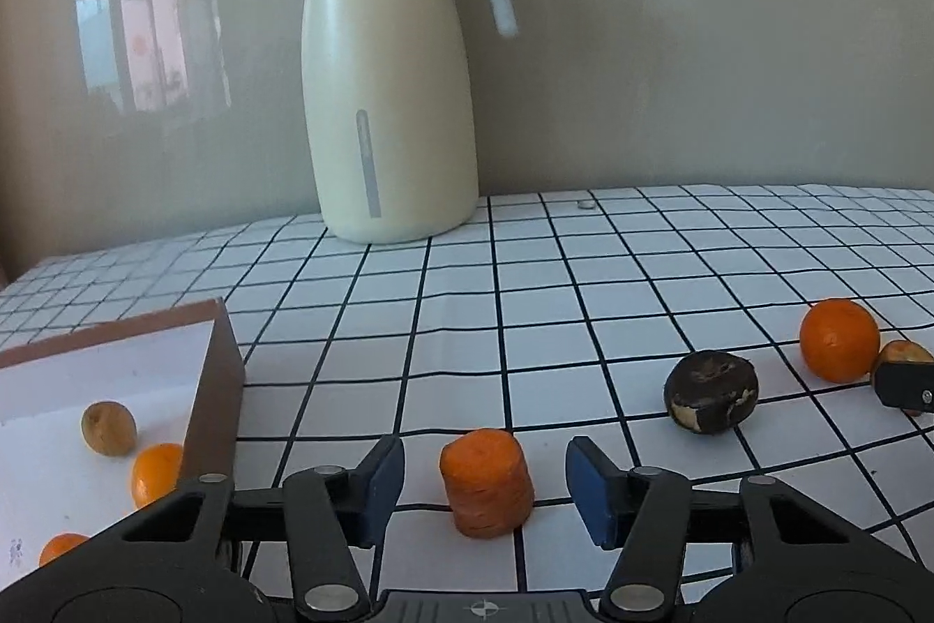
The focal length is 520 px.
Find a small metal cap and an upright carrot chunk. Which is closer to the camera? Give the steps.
Small metal cap: at (586, 204), depth ≈ 43.4 cm
Upright carrot chunk: at (487, 484), depth ≈ 15.5 cm
Compare the depths: 15.5 < 43.4
Answer: upright carrot chunk
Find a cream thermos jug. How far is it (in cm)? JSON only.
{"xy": [388, 78], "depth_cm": 32.7}
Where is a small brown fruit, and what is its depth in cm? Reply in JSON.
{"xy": [109, 428], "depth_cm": 18.4}
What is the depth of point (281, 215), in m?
0.496
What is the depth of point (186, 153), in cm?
45.6
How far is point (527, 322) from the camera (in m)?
0.279
